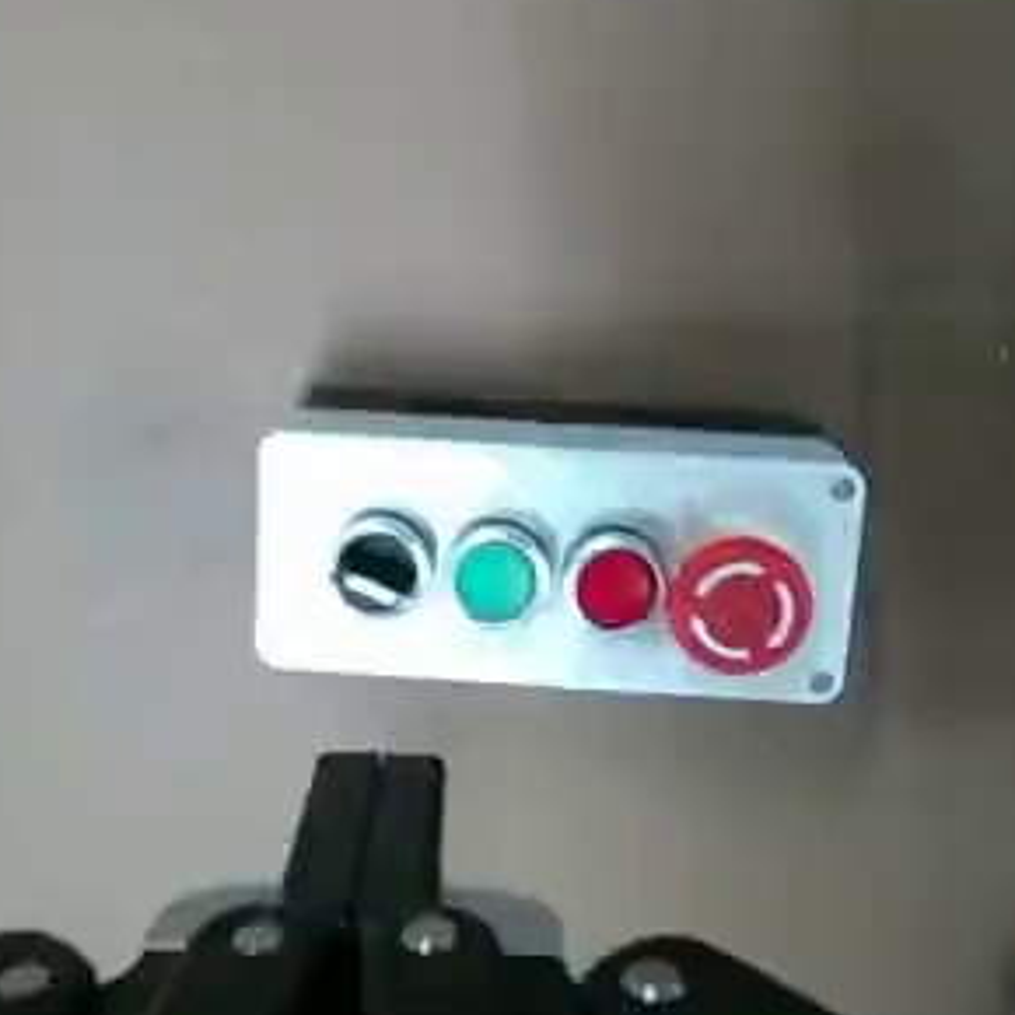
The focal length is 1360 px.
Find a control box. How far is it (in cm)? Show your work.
Location: (432, 544)
Edges: (259, 539), (857, 570)
Size in the image = √((857 - 259)² + (570 - 539)²) = 599 px
True size ≈ 16.9 cm
Depth = focal length × true size / size in the image = 1360 × 16.9 / 599 = 38.4 cm
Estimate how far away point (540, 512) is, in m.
0.382
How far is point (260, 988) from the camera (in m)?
0.102
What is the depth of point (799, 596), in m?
0.364
